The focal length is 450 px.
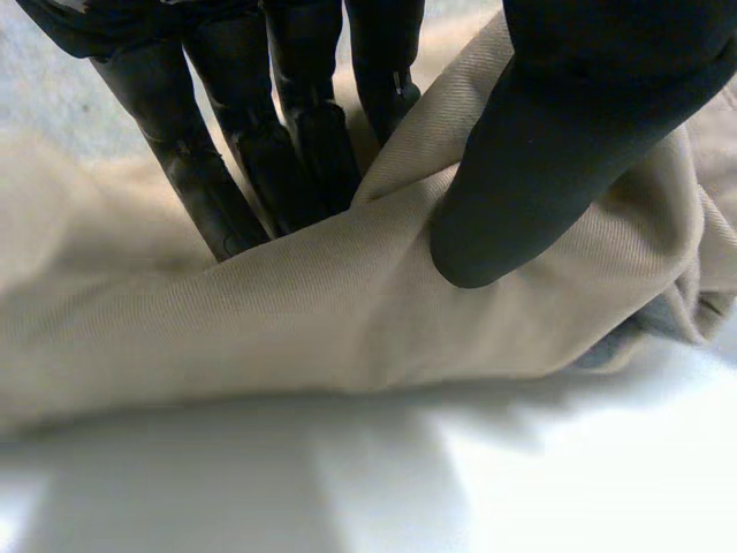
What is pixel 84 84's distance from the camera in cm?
52.0

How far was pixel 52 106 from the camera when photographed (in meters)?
0.518

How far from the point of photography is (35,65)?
50.1 cm

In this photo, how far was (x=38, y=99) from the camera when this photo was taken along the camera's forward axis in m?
0.512

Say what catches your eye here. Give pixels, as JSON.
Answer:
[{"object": "shorts", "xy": [346, 311]}]

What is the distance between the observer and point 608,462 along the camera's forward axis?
1.036 ft
